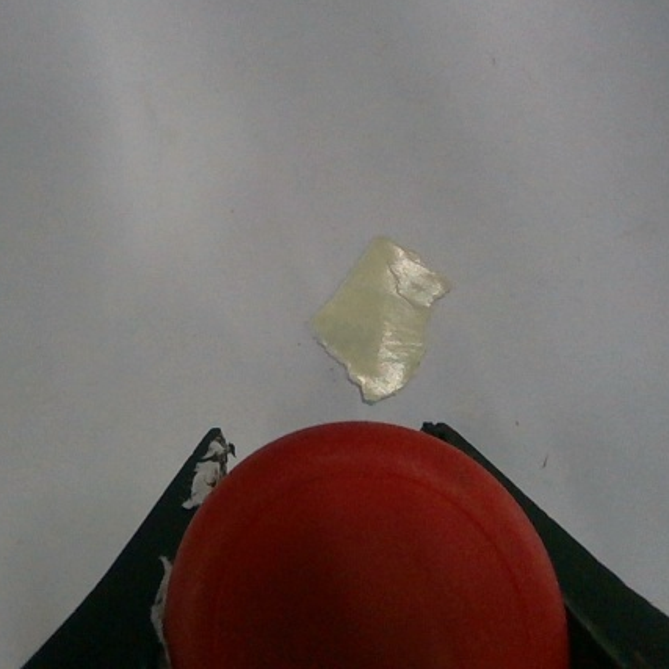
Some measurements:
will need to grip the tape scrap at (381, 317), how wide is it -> ~2.4 centimeters.
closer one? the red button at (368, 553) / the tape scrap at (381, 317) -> The red button.
